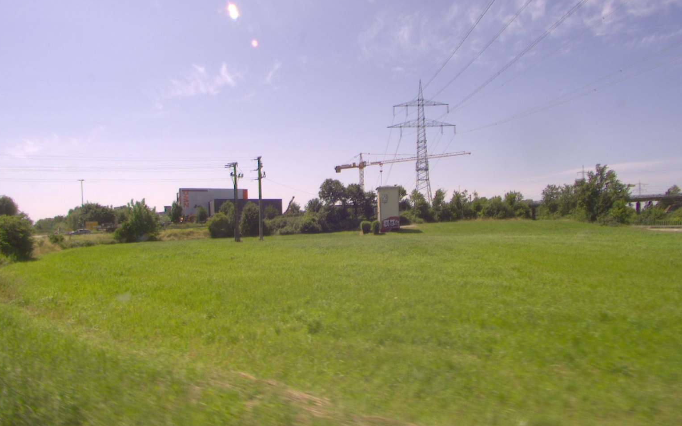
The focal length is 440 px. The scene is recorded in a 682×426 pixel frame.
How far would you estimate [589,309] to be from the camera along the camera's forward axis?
1270 cm

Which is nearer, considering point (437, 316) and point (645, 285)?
point (437, 316)

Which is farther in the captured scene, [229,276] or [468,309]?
[229,276]

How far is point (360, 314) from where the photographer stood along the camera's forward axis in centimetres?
1236

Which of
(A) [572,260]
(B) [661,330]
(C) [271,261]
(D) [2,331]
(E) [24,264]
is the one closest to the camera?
(D) [2,331]

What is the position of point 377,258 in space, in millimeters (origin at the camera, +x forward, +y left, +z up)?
(31705, -2636, -3185)

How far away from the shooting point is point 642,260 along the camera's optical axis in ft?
84.3

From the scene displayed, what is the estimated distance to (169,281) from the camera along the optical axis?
2106 cm

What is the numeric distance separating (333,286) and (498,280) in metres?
7.08

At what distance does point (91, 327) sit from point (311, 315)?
5.66 metres

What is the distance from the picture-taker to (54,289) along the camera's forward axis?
17902 millimetres

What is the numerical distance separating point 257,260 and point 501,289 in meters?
20.6

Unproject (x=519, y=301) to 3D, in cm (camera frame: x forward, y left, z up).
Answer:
(1412, -583, -279)

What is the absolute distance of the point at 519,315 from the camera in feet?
38.3

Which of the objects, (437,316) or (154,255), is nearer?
(437,316)

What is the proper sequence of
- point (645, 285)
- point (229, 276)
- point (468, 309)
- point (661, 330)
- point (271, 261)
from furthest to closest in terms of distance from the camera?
point (271, 261) > point (229, 276) > point (645, 285) > point (468, 309) > point (661, 330)

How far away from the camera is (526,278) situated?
20.2 metres

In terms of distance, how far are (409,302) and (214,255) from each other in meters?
29.3

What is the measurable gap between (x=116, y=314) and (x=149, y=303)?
212 cm

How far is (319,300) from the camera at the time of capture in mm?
14935

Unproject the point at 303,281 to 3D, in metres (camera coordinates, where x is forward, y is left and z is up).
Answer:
(19.58, 1.67, -2.98)

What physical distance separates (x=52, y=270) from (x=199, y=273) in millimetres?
12636

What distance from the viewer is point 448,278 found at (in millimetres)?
19435
